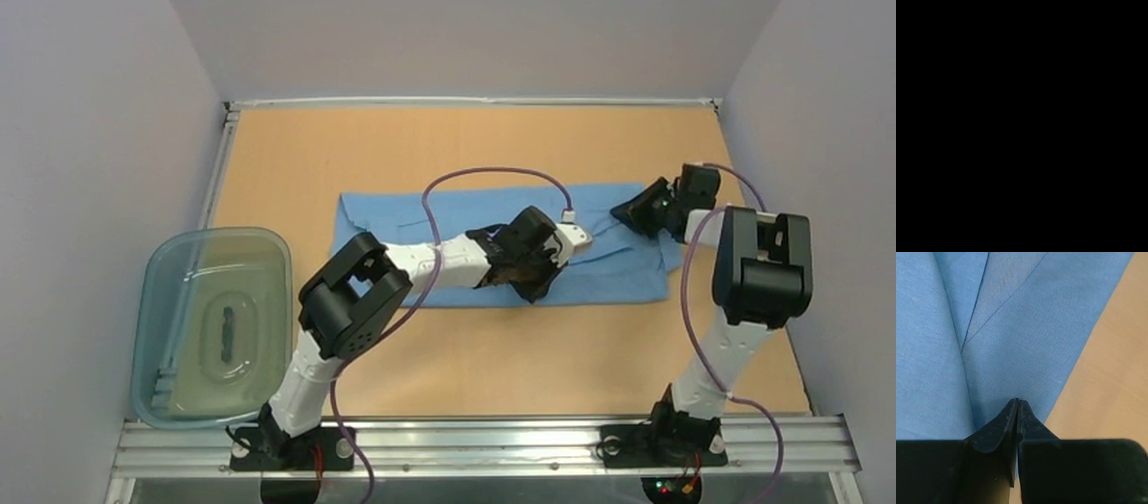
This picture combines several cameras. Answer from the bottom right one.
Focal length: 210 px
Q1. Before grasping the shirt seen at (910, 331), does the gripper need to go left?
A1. yes

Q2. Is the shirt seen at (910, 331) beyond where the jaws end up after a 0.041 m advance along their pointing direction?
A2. no

